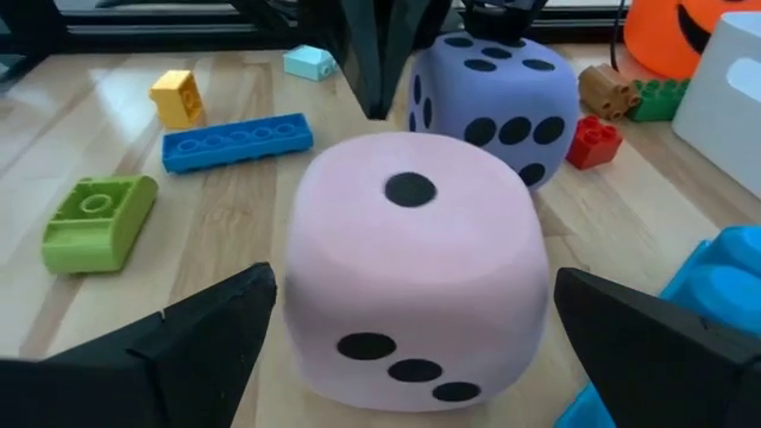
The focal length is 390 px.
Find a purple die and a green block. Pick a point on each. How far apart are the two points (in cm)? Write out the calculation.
Purple die: at (492, 89), depth ≈ 17.3 cm
Green block: at (96, 221), depth ≈ 18.6 cm
Gap in the image plane ≈ 19.7 cm
Depth gap = 18.6 - 17.3 = 1.3 cm
Straight-line distance = √(gap in the image plane² + depth gap²) = √(19.7² + 1.3²) = 19.7 cm
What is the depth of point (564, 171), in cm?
26.7
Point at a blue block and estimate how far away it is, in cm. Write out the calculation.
Position in the image: (215, 146)
Opposite edges: (162, 156), (309, 129)
Apparent size = √((309 - 162)² + (156 - 129)²) = 149 px
Physical size ≈ 9.7 cm
Depth = focal length × physical size / apparent size = 390 × 9.7 / 149 = 25.4 cm
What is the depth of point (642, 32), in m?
0.38
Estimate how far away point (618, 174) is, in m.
0.27
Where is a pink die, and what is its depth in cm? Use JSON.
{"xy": [416, 287], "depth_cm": 9.8}
